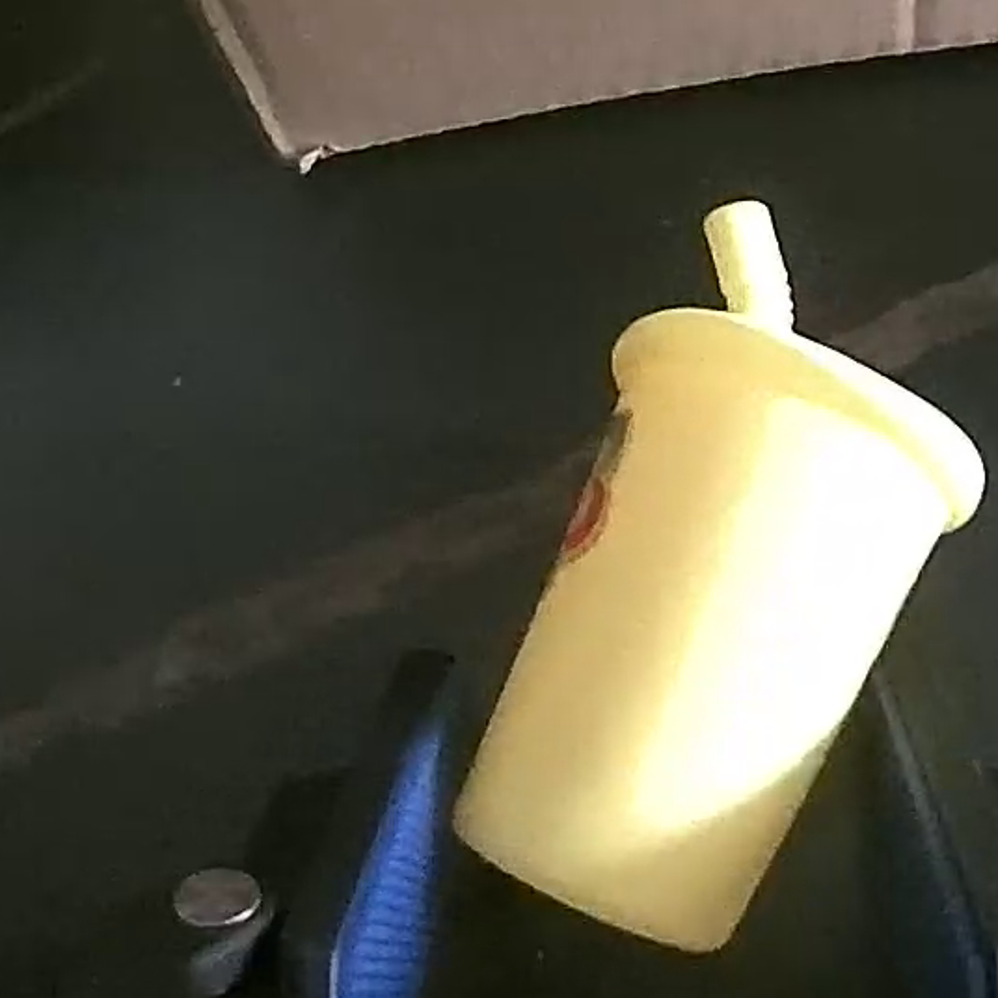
If the robot shifts sideways to the camera's right, does it go toward or away from the yellow plastic cup?
Toward
To put the yellow plastic cup at the image centre by sliding the object itself, should it move left or right?
Left
